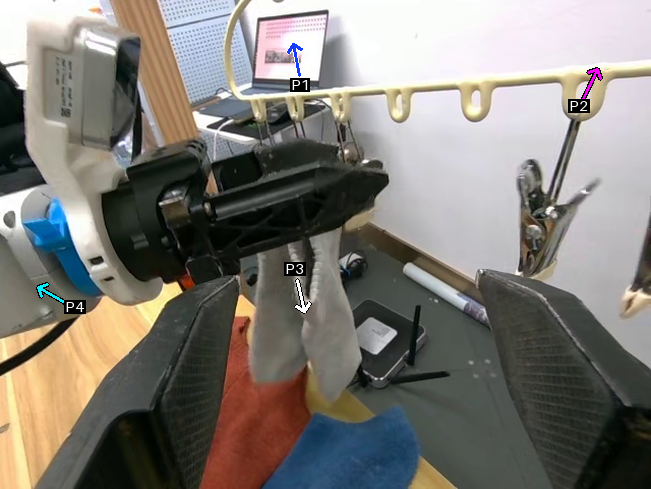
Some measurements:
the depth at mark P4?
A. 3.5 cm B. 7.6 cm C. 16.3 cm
C.
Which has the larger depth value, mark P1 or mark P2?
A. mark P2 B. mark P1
B.
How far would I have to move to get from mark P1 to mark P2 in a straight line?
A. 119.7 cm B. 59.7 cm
A.
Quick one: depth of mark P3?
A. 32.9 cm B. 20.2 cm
B.
